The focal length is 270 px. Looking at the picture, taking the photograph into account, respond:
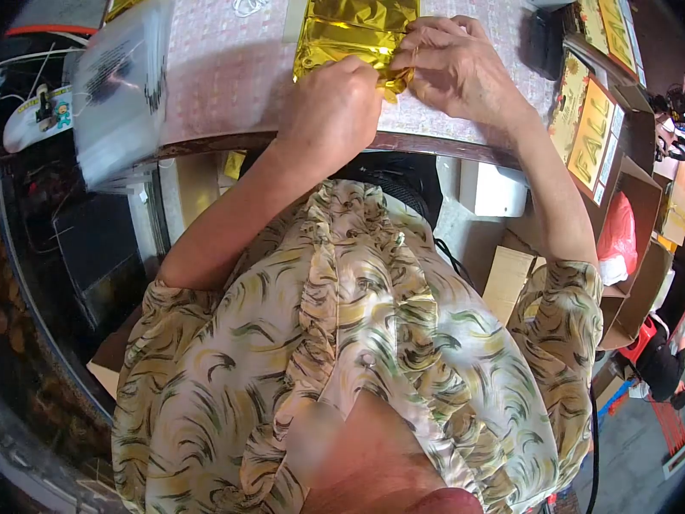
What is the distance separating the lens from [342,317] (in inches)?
6.98

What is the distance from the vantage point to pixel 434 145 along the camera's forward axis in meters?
0.272

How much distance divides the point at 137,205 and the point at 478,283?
164.3 cm

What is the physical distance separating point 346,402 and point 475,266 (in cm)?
115.9

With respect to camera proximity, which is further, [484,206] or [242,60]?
[484,206]

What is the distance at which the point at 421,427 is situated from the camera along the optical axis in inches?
5.44

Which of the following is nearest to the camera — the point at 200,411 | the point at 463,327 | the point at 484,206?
the point at 200,411

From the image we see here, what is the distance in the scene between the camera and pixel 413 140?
274 mm

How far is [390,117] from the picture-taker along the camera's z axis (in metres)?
0.270

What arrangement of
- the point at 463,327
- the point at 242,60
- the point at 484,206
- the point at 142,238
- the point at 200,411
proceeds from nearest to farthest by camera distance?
the point at 200,411 < the point at 463,327 < the point at 242,60 < the point at 484,206 < the point at 142,238

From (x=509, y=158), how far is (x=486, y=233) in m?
0.884

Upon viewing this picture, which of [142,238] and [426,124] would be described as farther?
[142,238]

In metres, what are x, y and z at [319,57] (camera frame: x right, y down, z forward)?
(-0.026, -0.225, 0.236)

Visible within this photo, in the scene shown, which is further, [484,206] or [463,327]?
[484,206]

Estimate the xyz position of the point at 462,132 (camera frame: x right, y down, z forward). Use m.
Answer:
(0.143, -0.148, 0.266)

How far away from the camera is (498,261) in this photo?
0.904 metres

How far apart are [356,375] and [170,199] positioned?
1.257 meters

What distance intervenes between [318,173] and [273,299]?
0.110 meters

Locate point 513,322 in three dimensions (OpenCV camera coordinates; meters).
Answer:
(0.196, 0.075, 0.249)

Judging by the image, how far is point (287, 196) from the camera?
8.69 inches

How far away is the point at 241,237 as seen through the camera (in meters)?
0.229

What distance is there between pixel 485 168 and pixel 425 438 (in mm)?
897

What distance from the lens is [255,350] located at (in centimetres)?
15.2
